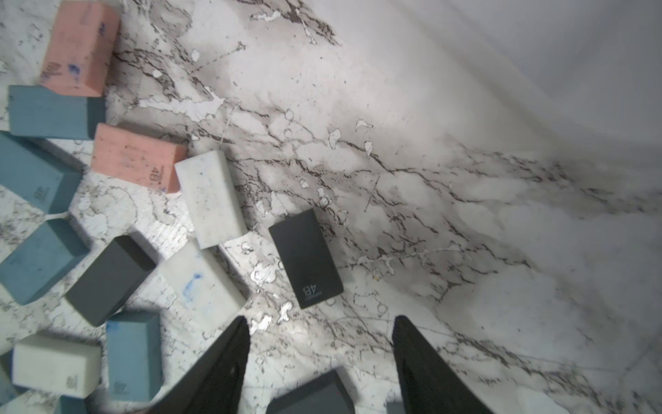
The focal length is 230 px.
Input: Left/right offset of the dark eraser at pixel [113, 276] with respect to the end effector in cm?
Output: Left: 11.5cm
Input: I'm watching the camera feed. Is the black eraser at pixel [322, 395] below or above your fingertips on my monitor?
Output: Below
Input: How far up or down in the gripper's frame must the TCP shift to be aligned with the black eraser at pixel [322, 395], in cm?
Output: Down: 5.5cm
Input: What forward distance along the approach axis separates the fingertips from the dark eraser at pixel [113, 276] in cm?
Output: 3.2cm
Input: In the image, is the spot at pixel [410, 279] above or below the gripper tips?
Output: Above
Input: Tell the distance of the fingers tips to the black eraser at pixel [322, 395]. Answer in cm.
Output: 5.5cm
